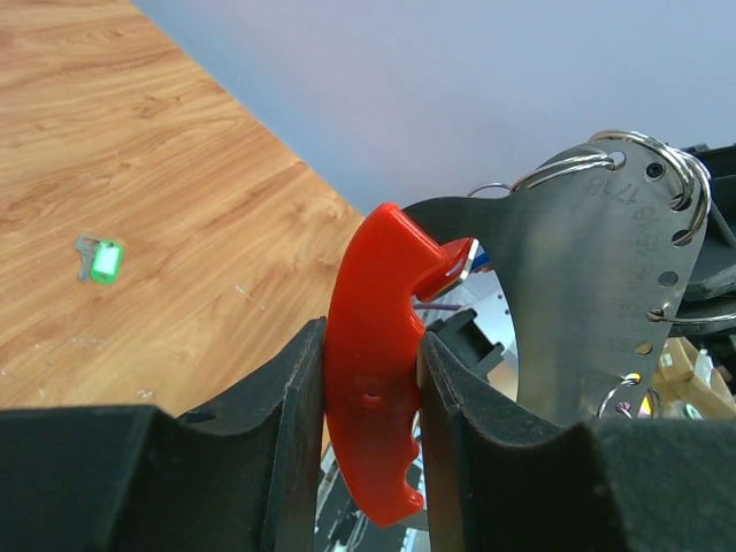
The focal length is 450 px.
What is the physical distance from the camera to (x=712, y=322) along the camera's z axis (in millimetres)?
110

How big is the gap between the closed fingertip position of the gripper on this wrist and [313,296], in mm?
436

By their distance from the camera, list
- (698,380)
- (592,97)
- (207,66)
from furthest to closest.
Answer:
(698,380) → (207,66) → (592,97)

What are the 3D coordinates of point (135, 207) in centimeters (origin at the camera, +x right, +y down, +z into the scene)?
(-26.1, -7.9, 48.4)

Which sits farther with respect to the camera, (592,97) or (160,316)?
(592,97)

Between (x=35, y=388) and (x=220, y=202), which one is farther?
(x=220, y=202)

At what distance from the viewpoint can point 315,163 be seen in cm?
79.1

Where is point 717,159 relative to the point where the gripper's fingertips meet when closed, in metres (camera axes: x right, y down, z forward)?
(0.134, -0.066, 0.023)

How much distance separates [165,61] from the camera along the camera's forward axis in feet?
2.155

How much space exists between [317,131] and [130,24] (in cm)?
31.1

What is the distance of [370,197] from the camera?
0.793 m

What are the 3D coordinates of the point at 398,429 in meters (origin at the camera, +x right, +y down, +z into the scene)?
(0.007, 0.045, 0.134)

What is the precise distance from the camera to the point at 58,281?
39.3 cm

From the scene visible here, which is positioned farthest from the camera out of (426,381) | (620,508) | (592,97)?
(592,97)

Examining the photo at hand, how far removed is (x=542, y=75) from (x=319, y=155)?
374mm

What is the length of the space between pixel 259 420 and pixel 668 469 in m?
0.056

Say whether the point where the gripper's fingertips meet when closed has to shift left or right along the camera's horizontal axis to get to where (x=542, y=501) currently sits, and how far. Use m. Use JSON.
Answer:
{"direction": "right", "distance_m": 0.019}

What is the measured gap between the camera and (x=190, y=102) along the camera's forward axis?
0.639m

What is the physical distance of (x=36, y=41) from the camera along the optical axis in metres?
0.527

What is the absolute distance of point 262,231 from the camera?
23.08 inches

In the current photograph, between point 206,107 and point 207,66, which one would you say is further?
point 207,66

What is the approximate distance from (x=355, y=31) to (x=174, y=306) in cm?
48.0

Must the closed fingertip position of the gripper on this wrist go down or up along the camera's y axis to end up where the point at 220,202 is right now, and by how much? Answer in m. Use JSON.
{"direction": "up", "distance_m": 0.116}

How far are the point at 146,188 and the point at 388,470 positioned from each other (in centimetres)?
48.2

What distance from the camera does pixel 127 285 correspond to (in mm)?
430

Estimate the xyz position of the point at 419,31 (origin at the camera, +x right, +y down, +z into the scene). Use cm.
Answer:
(6.3, -35.4, 63.5)

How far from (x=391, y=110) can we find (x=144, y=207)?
39.7cm
